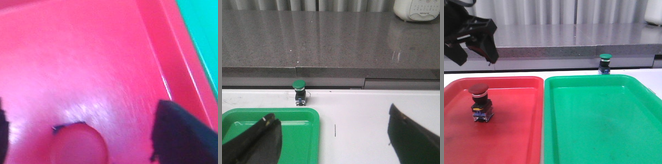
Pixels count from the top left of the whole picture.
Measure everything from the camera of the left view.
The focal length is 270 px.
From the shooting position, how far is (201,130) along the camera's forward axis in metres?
0.086

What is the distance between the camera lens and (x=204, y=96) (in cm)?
23.7

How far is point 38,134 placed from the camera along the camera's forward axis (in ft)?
0.788

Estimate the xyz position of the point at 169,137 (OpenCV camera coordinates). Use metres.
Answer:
(0.021, 0.019, 0.101)

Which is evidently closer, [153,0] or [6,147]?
[6,147]

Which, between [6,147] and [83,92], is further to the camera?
[83,92]

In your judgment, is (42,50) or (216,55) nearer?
(42,50)

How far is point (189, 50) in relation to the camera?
243 millimetres

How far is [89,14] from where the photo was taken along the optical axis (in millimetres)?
265

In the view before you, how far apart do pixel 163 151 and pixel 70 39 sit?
0.174 meters

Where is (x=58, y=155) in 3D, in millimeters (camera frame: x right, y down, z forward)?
(-31, 45, 170)

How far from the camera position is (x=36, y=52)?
0.250 meters

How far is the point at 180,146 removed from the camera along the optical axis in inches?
3.69

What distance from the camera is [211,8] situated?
29.0cm

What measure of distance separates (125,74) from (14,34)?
0.112m

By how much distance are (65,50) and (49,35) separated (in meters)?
0.022

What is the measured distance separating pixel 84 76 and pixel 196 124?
0.175 meters
